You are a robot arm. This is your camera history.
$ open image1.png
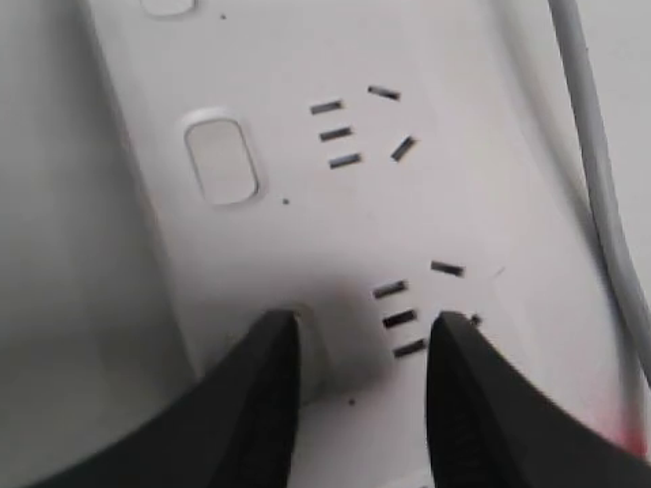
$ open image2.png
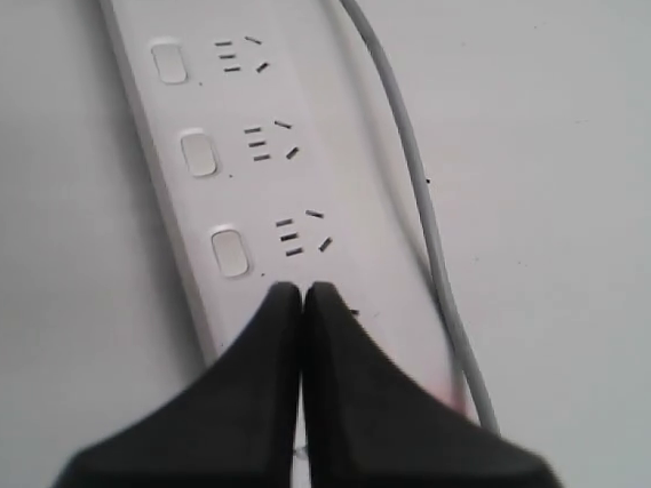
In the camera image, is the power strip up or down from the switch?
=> up
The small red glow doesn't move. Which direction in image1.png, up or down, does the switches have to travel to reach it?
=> down
